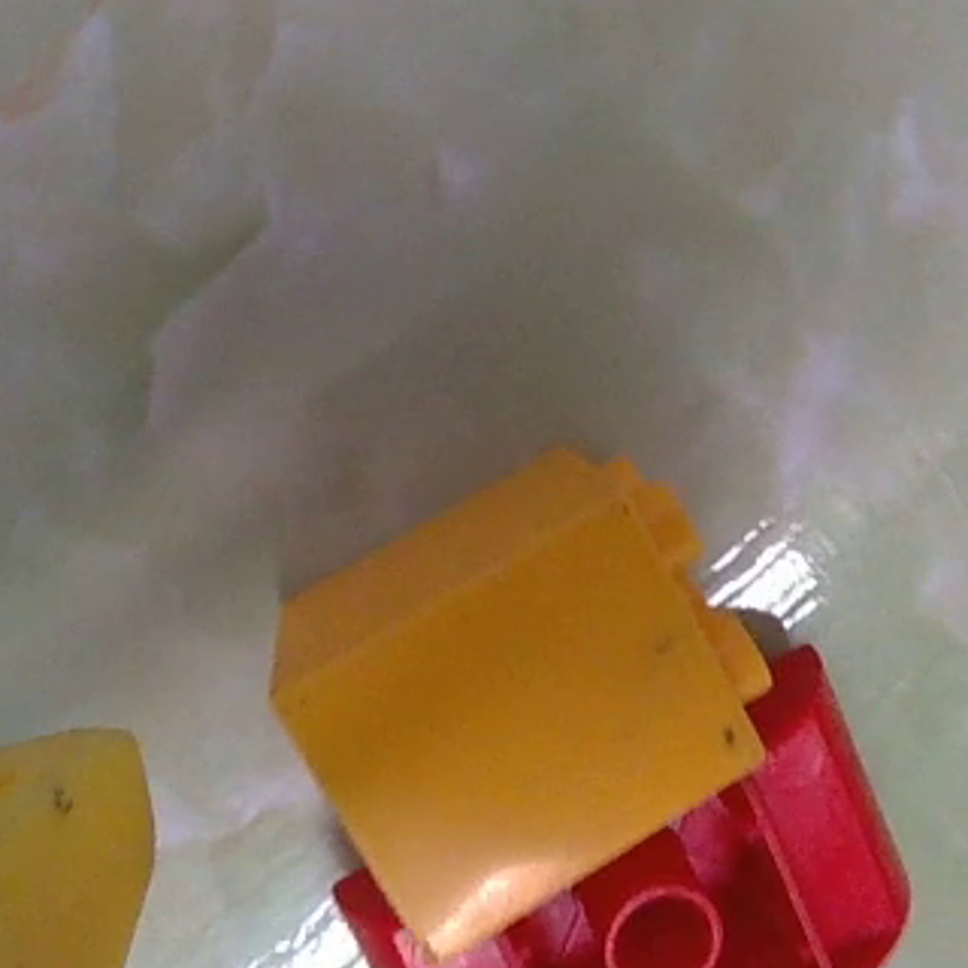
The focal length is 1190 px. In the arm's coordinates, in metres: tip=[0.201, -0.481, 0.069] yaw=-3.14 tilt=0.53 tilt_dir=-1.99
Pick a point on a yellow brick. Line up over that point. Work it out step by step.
Yellow brick: pixel (518, 727)
Going straight down, the gripper lands at: (555, 657)
Offset right in the image: about -0.003 m
Offset up in the image: about -0.006 m
Image right, in the arm's axes = (cos(yaw), sin(yaw)) = (cos(-3.14), sin(-3.14)) = (-1.000, -0.002)
Image up, in the arm's axes = (-sin(yaw), cos(yaw)) = (0.002, -1.000)
Move = offset right * image right + offset up * image up = -0.003 * (-1.000, -0.002) + (-0.006) * (0.002, -1.000) = (0.003, 0.006) m
New position = tip + move = (0.201, -0.481) + (0.003, 0.006) = (0.204, -0.475) m
Distance to move = sqrt(0.003^2 + 0.006^2) = 0.007 m
Lined up before moving (within 0.02 m)? 0.007 < 0.02, so yes
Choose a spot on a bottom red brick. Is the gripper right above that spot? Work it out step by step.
Bottom red brick: pixel (673, 951)
Going straight down, the gripper lands at: (555, 657)
Offset right in the image: about 0.016 m
Offset up in the image: about -0.037 m
Image right, in the arm's axes = (cos(yaw), sin(yaw)) = (cos(-3.14), sin(-3.14)) = (-1.000, -0.002)
Image up, in the arm's axes = (-sin(yaw), cos(yaw)) = (0.002, -1.000)
Move = offset right * image right + offset up * image up = 0.016 * (-1.000, -0.002) + (-0.037) * (0.002, -1.000) = (-0.016, 0.037) m
New position = tip + move = (0.201, -0.481) + (-0.016, 0.037) = (0.185, -0.444) m
Distance to move = sqrt((-0.016)^2 + 0.037^2) = 0.040 m
Lined up (within 0.02 m)? 0.040 >= 0.02, so no
